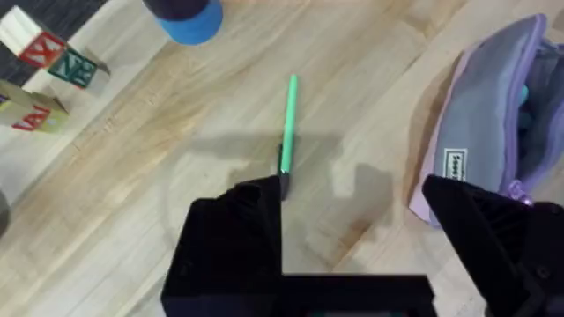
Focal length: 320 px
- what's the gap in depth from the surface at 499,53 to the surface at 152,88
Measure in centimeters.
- 7.7 cm
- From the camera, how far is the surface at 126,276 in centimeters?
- 36.4 cm
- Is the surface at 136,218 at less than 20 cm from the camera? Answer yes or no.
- no
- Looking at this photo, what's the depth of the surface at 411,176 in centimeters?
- 37.3 cm
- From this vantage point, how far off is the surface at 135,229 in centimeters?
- 36.7 cm
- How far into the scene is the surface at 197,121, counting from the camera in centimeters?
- 37.5 cm
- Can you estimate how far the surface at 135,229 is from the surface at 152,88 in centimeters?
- 16.4 cm
